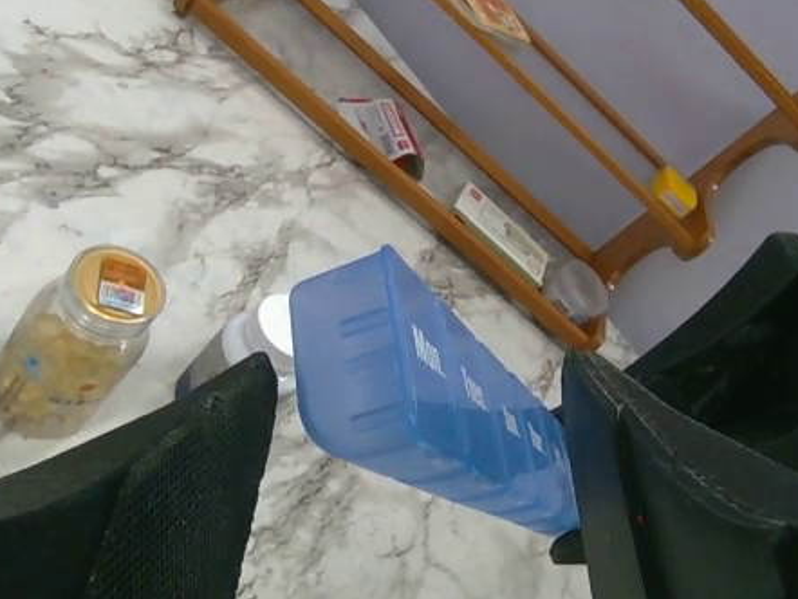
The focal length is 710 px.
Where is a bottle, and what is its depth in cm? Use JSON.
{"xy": [78, 338], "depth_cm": 28.3}
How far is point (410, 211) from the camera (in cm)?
66.5
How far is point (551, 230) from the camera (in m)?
0.797
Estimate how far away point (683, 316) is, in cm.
82.2
